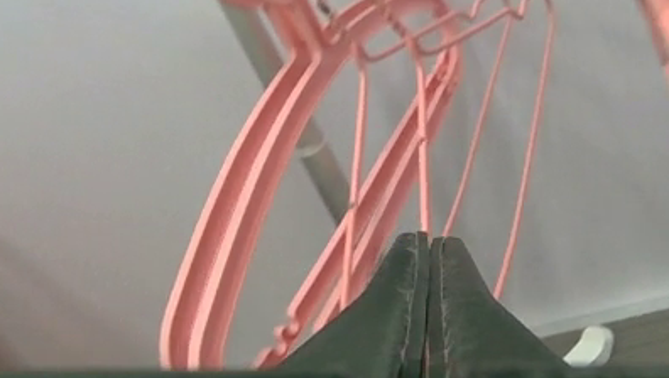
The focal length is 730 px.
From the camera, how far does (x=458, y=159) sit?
727 mm

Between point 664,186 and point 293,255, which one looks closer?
point 664,186

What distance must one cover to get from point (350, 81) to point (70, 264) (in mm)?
414

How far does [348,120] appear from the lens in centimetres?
72.6

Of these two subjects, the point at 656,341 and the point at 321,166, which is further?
the point at 656,341

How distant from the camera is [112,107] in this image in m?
0.77

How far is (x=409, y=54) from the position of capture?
675 millimetres

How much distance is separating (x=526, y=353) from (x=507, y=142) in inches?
25.31

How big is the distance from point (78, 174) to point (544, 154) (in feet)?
1.61

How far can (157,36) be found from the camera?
0.72m

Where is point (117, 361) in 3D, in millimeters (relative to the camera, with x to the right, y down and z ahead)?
(-265, 215, 966)

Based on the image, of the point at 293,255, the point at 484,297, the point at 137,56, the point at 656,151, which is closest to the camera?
the point at 484,297

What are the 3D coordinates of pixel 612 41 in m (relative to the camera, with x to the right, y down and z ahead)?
(0.250, -0.133, 0.624)

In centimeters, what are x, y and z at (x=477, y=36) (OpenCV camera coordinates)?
(13.1, -14.0, 65.3)

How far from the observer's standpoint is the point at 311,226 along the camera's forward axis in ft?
2.63

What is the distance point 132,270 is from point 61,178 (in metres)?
0.13

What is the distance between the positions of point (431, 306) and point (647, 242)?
27.55 inches

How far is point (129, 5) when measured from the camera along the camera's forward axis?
71.0 centimetres

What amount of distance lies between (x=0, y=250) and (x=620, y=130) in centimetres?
70.3

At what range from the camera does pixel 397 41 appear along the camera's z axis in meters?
0.67

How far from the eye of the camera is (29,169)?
83.4 centimetres

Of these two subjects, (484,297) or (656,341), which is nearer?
(484,297)

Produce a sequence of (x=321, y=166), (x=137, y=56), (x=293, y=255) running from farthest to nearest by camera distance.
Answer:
1. (x=293, y=255)
2. (x=137, y=56)
3. (x=321, y=166)
